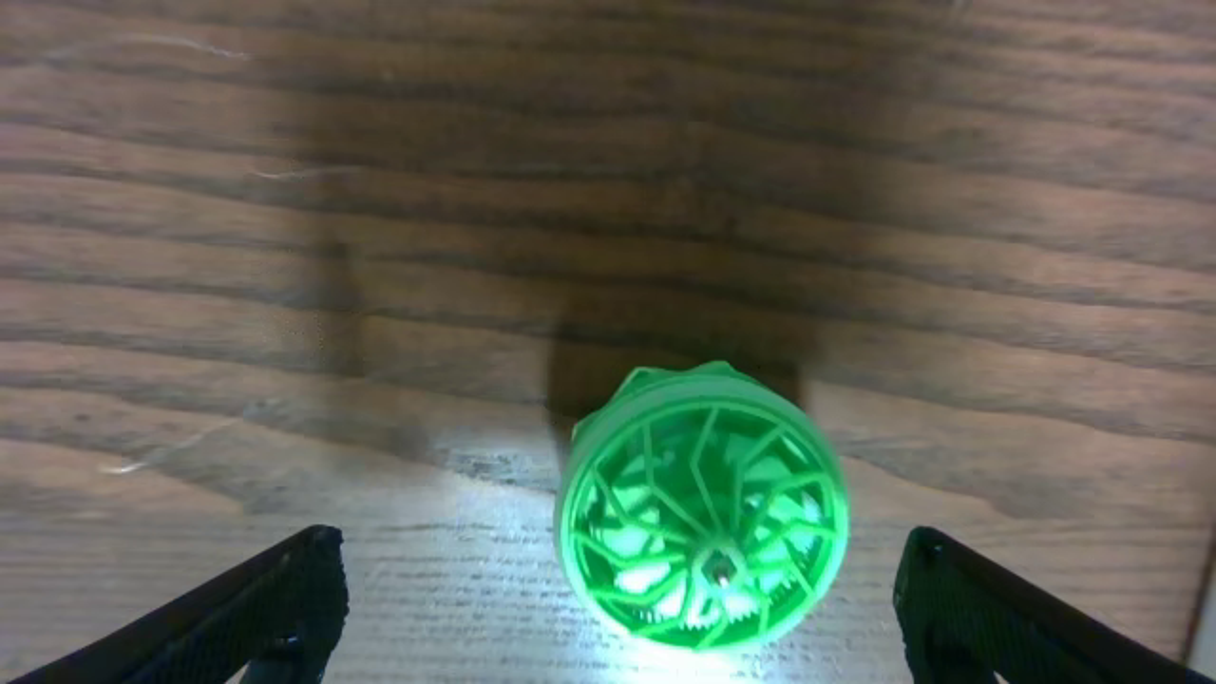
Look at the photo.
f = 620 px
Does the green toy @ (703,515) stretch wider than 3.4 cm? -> yep
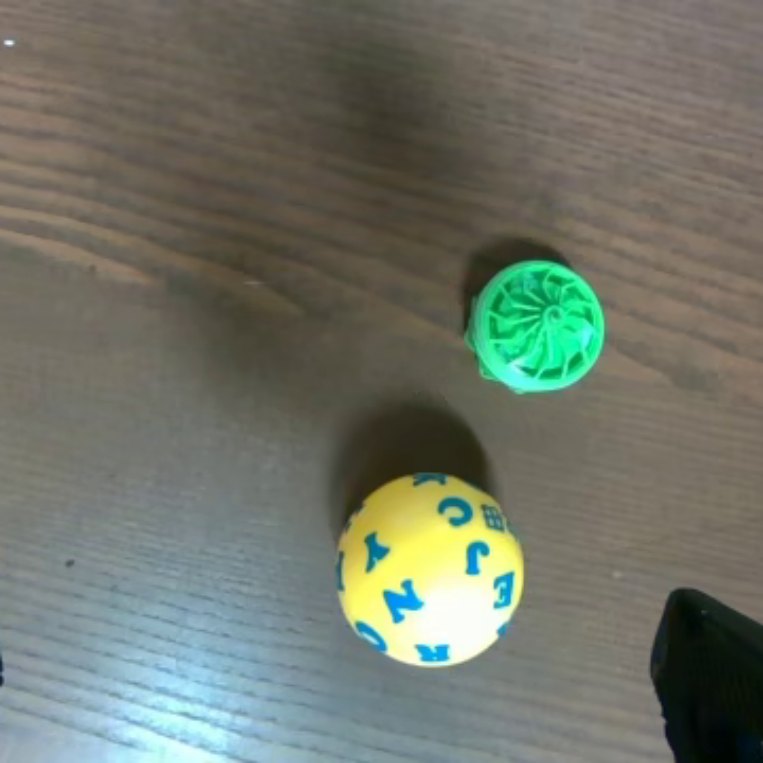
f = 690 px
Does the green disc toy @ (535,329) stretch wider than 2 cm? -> yep
